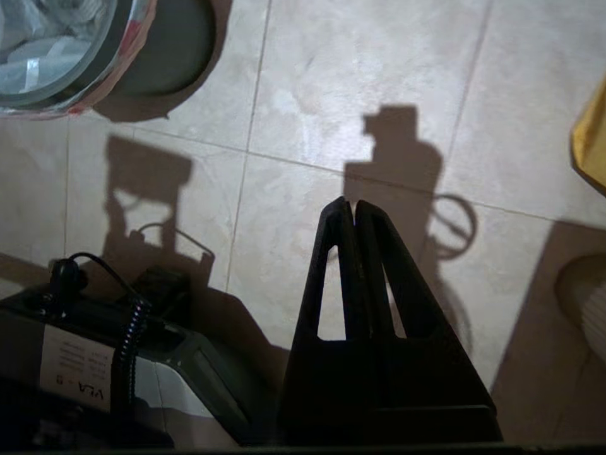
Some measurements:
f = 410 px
I want to know how far the bin at pixel x=170, y=51 is from the camera. No need to be exact.
Answer: About 49 cm
Based on this photo, what's the distance between the bin at pixel x=170, y=51 and the surface at x=456, y=181? No need to be exact.
Answer: About 43 cm
Estimate the camera's range to the surface at x=88, y=292. No need to be exact.
Answer: About 77 cm
Which of the surface at x=483, y=112 and the surface at x=197, y=272 is at the greater distance from the camera?
Answer: The surface at x=197, y=272
